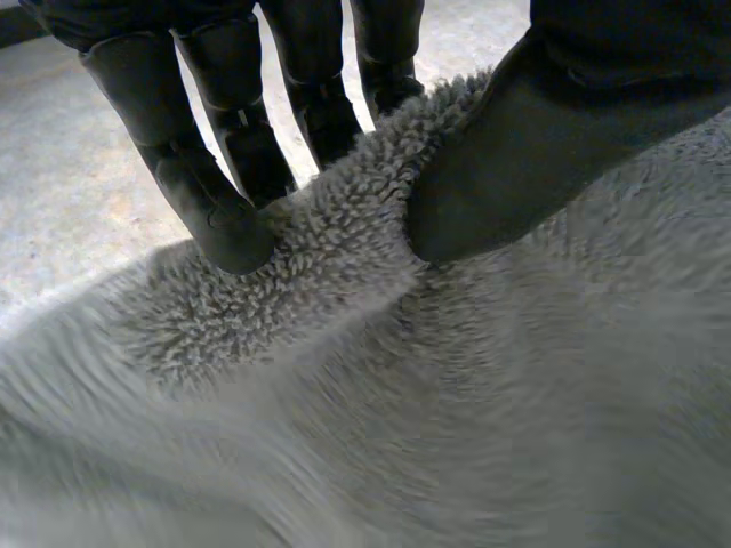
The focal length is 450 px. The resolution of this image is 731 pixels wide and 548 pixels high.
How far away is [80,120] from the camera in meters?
0.90

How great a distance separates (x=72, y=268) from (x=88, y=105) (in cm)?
42.1

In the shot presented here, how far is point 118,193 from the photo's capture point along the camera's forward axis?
30.68 inches

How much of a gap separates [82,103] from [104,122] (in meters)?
0.10

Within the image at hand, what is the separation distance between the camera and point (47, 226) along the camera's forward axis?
751mm

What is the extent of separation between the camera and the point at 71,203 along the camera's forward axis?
0.77 m

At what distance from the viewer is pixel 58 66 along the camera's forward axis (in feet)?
3.28

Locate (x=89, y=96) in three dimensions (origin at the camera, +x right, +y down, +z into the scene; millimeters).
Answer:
(-583, -382, 934)

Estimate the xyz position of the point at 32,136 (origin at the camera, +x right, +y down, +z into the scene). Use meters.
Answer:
(-0.661, -0.280, 0.879)

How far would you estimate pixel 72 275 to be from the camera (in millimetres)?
694

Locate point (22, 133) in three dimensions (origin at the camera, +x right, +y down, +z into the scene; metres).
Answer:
(-0.686, -0.289, 0.885)

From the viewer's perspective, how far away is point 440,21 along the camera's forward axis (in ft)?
3.21

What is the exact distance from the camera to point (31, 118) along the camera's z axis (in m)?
0.91

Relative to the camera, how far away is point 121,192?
0.78 m
